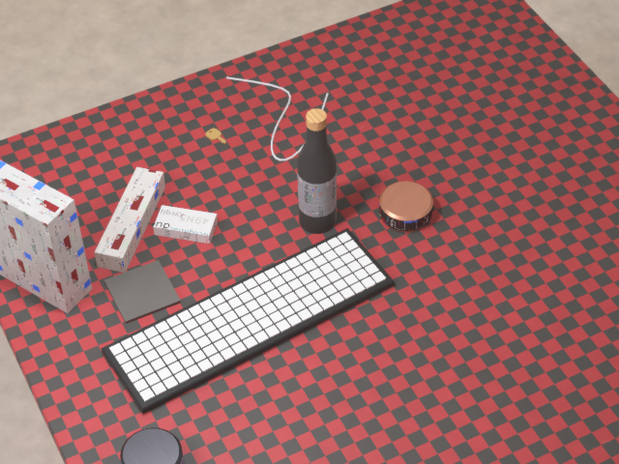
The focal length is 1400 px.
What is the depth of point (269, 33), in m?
3.77
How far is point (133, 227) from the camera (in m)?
2.18
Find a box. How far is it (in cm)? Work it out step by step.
Position in the image: (130, 219)
Edges: (114, 212), (146, 226)
Size in pixels = √((146 − 114)² + (226 − 212)²) = 35 px
Real size ≈ 5.4 cm
Distance from the camera = focal length × real size ÷ size in pixels = 1400 × 5.4 ÷ 35 = 216.0 cm
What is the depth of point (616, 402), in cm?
199.7
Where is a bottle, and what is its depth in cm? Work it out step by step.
Position in the image: (316, 177)
Edges: (298, 171), (336, 171)
Size in pixels = 336 − 298 = 38 px
Real size ≈ 5.7 cm
Distance from the camera = focal length × real size ÷ size in pixels = 1400 × 5.7 ÷ 38 = 210.0 cm
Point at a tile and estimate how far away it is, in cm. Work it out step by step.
Position in the image: (142, 291)
Edges: (114, 302), (169, 281)
Size in pixels = √((169 − 114)² + (302 − 281)²) = 59 px
Real size ≈ 9.0 cm
Distance from the camera = focal length × real size ÷ size in pixels = 1400 × 9.0 ÷ 59 = 213.6 cm
